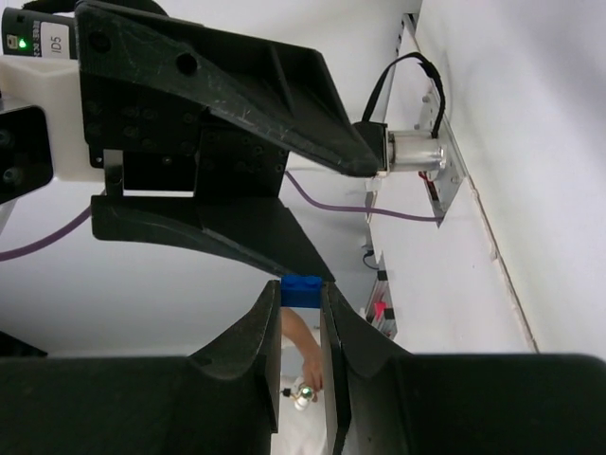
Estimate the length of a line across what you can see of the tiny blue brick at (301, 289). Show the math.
True span ≈ 1.2 cm
Edge pixels: (300, 307), (302, 276)
Span in the image = √((302 - 300)² + (307 - 276)²) = 31 px
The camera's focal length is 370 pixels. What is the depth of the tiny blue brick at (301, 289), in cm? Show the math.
Distance from the camera = focal length · true span / span in the image = 370 · 1.2 / 31 = 14.3 cm
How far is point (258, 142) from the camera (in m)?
0.199
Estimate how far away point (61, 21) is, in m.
0.207
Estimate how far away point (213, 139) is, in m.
0.189
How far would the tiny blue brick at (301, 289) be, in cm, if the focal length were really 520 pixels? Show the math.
Distance from the camera = focal length · true span / span in the image = 520 · 1.2 / 31 = 20.1 cm
